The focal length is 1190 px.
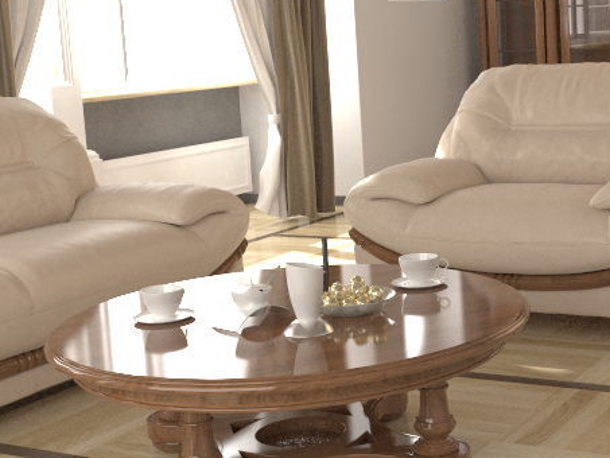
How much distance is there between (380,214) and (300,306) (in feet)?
5.24

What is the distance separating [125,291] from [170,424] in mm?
730

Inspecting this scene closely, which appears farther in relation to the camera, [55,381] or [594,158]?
[594,158]

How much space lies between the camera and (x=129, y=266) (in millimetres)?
3826

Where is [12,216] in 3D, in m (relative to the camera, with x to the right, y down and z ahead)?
(-0.96, -0.05, 4.12)

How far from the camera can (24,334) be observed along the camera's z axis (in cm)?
348

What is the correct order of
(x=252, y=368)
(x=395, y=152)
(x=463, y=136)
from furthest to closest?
(x=395, y=152), (x=463, y=136), (x=252, y=368)

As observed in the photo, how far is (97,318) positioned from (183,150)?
4123 millimetres

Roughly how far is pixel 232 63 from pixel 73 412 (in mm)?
4272

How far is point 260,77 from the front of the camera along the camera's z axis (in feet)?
22.1

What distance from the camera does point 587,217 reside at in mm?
3871

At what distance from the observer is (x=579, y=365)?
367 centimetres

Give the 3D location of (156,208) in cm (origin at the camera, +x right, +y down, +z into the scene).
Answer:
(-50, -7, 416)

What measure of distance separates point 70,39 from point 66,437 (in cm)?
303

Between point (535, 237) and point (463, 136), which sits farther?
point (463, 136)

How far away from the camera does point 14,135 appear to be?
14.1 feet

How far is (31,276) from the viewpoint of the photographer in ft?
11.6

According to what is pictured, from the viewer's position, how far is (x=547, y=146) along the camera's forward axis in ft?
14.6

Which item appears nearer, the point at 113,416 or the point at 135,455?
the point at 135,455

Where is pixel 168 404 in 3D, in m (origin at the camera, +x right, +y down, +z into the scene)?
(-0.28, 0.36, 2.55)

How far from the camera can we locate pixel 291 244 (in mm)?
6183

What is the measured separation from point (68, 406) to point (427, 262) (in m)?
1.26

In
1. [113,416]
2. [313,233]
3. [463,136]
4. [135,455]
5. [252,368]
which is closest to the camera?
[252,368]
